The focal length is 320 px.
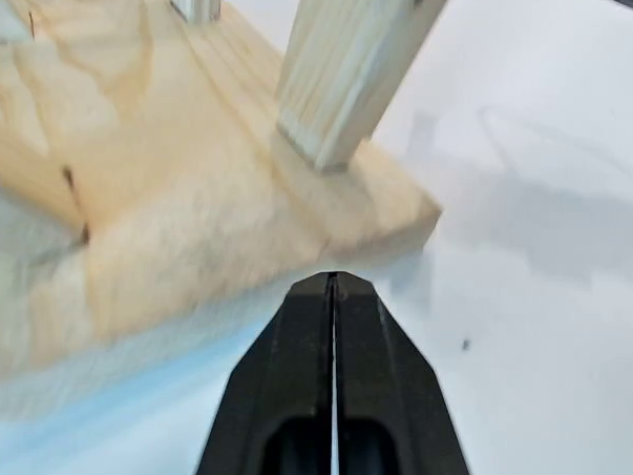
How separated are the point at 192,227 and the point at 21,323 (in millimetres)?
54

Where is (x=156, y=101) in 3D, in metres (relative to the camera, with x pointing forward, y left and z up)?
(0.167, 0.079, 0.067)

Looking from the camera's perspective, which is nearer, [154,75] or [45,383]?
[45,383]

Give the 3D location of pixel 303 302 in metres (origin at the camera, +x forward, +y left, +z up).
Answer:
(0.075, 0.003, -0.016)

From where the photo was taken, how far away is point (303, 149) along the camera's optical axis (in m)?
0.146

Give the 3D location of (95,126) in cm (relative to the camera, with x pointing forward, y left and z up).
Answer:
(15.1, 9.9, 4.9)

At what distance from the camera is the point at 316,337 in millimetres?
65

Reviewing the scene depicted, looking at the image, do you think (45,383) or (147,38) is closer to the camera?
(45,383)

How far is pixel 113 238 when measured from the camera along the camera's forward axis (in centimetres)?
11.2

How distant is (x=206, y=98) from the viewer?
0.171 m

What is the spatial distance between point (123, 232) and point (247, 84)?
0.111 metres

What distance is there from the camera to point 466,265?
14.9 cm

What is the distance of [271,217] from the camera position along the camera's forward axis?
123 millimetres

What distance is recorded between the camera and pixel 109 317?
9.5 cm

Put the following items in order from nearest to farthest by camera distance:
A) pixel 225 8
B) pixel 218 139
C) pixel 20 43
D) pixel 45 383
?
pixel 45 383 → pixel 218 139 → pixel 20 43 → pixel 225 8

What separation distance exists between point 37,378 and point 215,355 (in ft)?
0.155

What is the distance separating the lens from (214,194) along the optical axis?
129mm

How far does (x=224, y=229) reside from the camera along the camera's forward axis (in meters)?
0.118

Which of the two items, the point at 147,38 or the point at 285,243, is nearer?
the point at 285,243

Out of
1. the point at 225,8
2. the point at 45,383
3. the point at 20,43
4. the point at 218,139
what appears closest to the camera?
the point at 45,383

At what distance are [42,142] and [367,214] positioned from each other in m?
0.141

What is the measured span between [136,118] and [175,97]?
0.024 meters

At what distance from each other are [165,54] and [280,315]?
191mm
